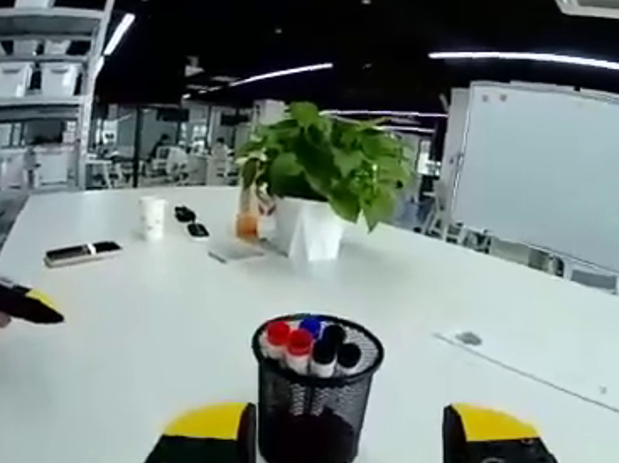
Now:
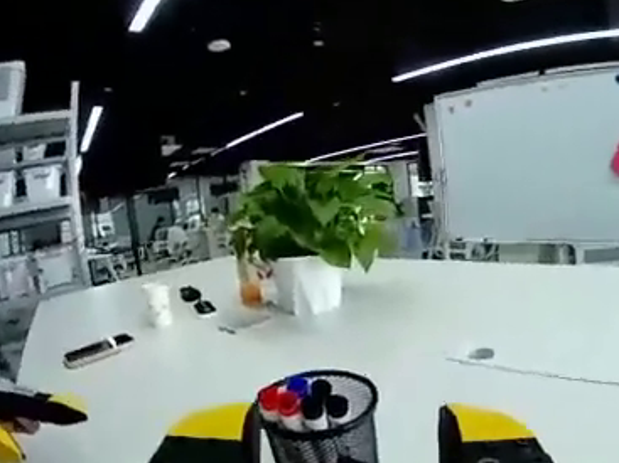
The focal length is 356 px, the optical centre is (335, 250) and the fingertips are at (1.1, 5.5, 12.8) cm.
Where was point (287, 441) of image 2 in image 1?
[284, 382]
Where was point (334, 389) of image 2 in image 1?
[348, 338]
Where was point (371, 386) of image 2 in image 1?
[378, 345]
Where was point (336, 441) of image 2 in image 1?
[333, 392]
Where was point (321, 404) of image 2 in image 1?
[333, 350]
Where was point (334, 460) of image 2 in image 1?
[320, 411]
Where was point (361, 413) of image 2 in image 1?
[365, 369]
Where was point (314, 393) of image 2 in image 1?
[325, 339]
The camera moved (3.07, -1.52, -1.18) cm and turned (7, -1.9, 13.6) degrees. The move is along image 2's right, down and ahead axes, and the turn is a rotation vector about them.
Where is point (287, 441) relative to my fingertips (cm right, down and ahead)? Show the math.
In image 1: (284, 382)
Lens distortion: too large to triangulate
Depth ~ 20.4 cm
Right of the camera ~ -3.1 cm
Down from the camera ~ 12.4 cm
Offset = (right, down, depth) - fingertips = (-3.1, 12.4, 20.4) - (1.1, 5.5, 12.8) = (-4.2, 6.9, 7.6) cm
Between the fingers? no
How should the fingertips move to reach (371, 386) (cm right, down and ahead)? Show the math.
In image 1: (378, 345)
Lens distortion: small
Without the rotation = (378, 345) rotated by (-7, 1.9, -13.6) degrees = (419, 379)
Disparity in x = 419 - 371 = 48 px
Pixels from centre = 419 - 335 = 84 px
Depth = (focal length * move right - pixels from centre * move ahead) / disparity = (356 * 3.07 - 84 * (-1.18)) / 48 = (1092.92 - (-99.12)) / 48 = 1192.04 / 48 = 24.8 cm
Right of the camera ~ 2.7 cm
Down from the camera ~ 10.1 cm
Offset = (right, down, depth) - fingertips = (2.7, 10.1, 24.8) - (1.1, 5.5, 12.8) = (1.6, 4.6, 12.0) cm
Between the fingers? no
